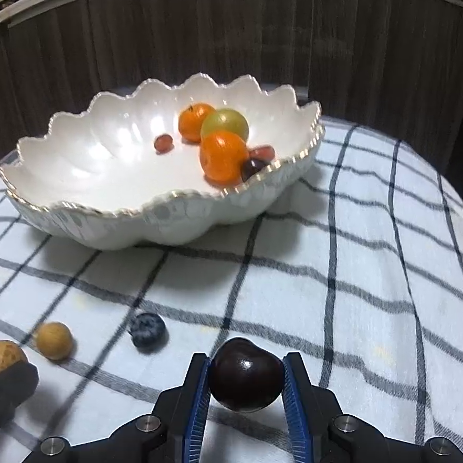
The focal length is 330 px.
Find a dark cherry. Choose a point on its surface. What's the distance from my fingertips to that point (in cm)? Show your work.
Where the fingertips would meet: pixel (248, 365), depth ~ 12.9 cm
Dark cherry: pixel (245, 382), depth ~ 10.4 cm
Ahead = object depth - fingertip depth = 10.4 - 12.9 = -2.5 cm
Right of the fingertips ~ -0.1 cm
Down from the fingertips ~ -0.1 cm
Distance = sqrt(ahead**2 + right**2 + down**2) = sqrt((-2.5)**2 + (-0.1)**2 + (-0.1)**2) = 2.5 cm
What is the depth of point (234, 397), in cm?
10.6
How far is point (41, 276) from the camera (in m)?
0.215
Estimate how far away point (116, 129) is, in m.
0.332
